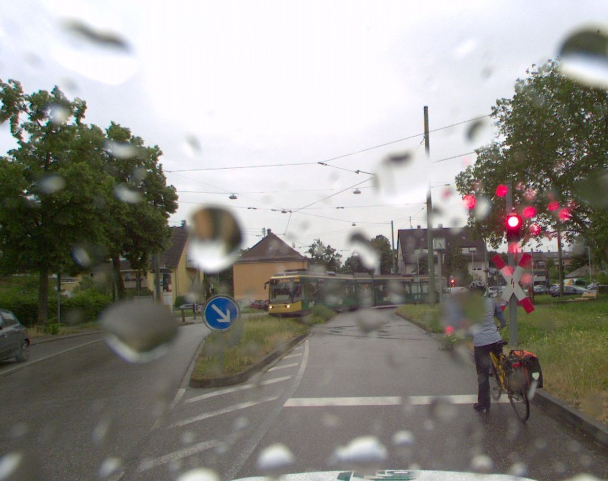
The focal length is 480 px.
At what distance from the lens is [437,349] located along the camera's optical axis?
11.3 metres

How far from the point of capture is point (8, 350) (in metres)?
13.3

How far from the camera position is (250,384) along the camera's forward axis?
8.62 meters

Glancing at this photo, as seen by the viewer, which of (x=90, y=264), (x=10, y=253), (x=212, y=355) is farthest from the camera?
(x=90, y=264)

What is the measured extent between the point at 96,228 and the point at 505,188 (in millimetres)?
23549

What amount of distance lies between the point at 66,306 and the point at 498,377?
3337cm

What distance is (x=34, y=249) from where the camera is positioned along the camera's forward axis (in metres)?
24.3

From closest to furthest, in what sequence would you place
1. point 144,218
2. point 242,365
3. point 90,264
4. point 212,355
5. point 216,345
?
point 242,365, point 212,355, point 216,345, point 144,218, point 90,264

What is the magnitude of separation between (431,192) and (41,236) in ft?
63.5

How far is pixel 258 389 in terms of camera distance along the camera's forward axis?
7800 mm

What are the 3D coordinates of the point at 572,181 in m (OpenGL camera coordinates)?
(17.57, 3.77, -29.33)

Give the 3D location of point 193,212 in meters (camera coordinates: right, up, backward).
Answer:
(-1.92, 0.45, -9.15)

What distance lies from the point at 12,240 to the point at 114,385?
18.0 meters

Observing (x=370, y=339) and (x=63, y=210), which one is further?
(x=63, y=210)

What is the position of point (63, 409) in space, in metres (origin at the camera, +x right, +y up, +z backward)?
(-3.49, -2.50, -7.41)

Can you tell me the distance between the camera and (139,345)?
28.7 feet

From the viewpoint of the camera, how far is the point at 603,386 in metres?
5.76

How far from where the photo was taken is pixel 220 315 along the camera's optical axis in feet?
29.7

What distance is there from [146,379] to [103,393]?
2.38 feet

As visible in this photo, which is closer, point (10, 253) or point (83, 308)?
point (10, 253)

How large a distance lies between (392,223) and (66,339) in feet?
175

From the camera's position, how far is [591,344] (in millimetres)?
7421

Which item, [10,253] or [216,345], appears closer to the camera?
[216,345]
